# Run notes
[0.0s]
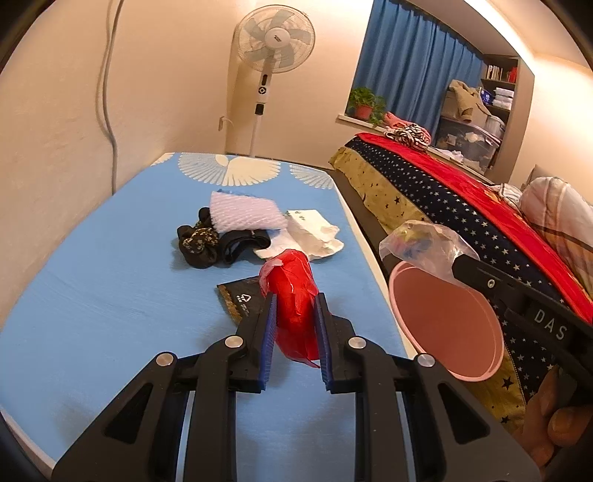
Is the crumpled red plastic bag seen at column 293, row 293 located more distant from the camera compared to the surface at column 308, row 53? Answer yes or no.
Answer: No.
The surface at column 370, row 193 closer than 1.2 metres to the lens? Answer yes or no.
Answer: Yes.
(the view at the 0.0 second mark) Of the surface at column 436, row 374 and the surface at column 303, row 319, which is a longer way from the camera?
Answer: The surface at column 303, row 319.
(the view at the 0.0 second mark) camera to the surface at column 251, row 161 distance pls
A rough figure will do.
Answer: 0.57 metres.
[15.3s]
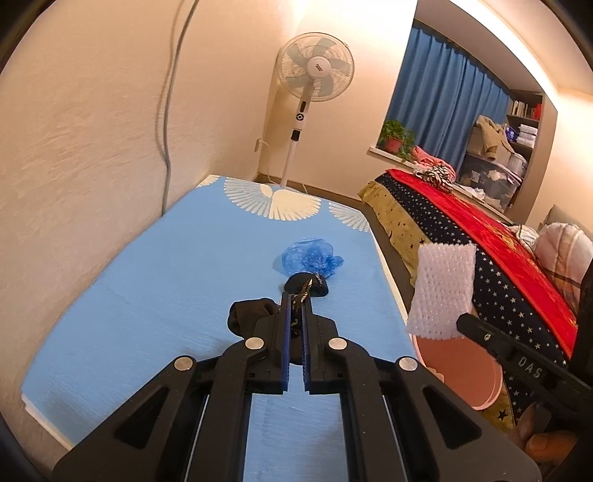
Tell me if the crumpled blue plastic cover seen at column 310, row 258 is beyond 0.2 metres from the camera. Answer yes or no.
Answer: Yes.
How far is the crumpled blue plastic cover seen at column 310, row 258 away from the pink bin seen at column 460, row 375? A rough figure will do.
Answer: 0.45 metres.
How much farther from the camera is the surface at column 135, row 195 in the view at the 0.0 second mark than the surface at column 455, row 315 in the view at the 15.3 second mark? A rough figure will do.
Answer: 0.18 metres.
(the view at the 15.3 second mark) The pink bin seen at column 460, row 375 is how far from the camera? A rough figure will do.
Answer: 0.36 metres.
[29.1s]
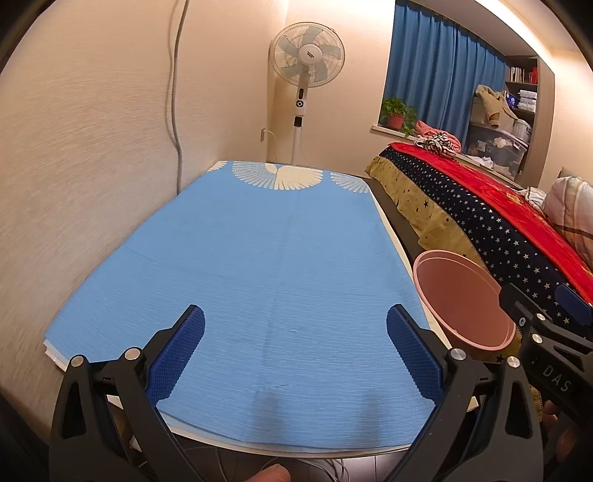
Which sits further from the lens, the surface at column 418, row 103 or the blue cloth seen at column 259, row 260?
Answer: The surface at column 418, row 103.
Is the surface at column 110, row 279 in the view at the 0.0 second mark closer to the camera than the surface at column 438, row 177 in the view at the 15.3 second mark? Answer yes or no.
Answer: Yes.
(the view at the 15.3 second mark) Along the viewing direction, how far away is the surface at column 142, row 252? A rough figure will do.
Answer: 0.29 metres.
